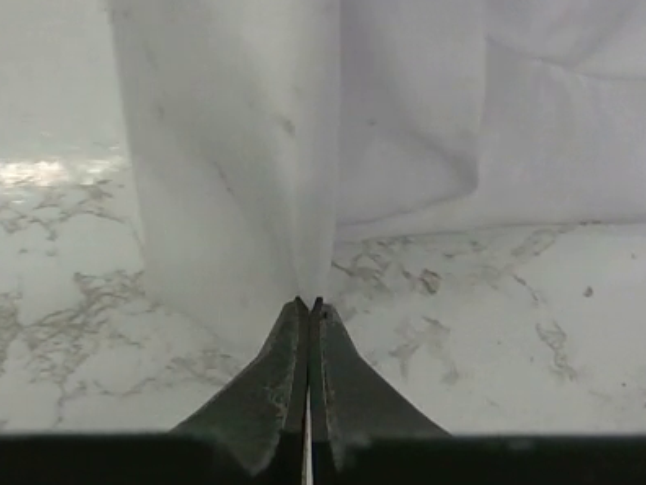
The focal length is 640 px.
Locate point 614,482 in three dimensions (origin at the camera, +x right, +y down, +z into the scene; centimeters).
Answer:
(1.5, 1.2, 3.3)

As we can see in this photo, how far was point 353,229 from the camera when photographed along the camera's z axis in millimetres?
263

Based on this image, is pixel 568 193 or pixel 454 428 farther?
pixel 454 428

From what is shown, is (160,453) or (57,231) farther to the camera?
(57,231)

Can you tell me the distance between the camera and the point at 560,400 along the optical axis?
1.039ft

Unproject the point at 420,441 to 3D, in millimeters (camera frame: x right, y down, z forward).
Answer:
(5, 11, 35)

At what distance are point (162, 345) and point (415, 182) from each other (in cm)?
12.2

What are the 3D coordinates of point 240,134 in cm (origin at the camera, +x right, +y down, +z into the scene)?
(-2.8, -3.6, 21.3)

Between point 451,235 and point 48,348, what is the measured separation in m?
0.173

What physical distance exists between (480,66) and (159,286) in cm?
15.4

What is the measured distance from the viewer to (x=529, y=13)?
0.812ft

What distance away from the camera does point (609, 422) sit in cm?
32.8

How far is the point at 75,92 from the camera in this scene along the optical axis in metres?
0.229

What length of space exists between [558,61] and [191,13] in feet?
0.481

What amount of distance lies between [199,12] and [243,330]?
0.119 m

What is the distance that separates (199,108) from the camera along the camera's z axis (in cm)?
22.3

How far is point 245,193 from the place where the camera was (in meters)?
0.218

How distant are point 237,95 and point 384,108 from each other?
0.058m

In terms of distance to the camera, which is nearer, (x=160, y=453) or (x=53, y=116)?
(x=160, y=453)

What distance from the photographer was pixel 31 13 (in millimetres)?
219

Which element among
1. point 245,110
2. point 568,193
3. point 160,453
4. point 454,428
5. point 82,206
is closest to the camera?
point 160,453

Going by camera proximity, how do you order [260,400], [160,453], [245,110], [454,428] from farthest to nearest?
[454,428]
[245,110]
[260,400]
[160,453]

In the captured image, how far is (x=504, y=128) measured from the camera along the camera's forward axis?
260mm
